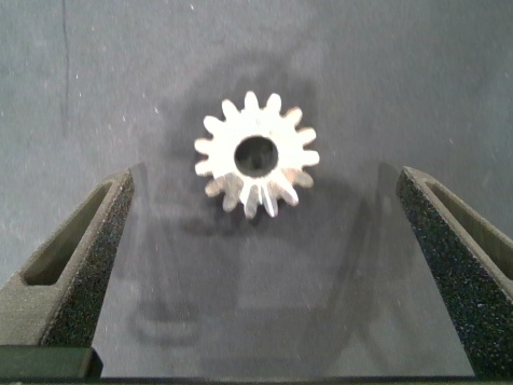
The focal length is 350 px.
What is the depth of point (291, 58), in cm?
13.3
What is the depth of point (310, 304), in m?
0.157
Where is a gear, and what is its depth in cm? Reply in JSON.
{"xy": [258, 157], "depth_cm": 14.1}
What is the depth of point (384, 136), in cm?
13.9
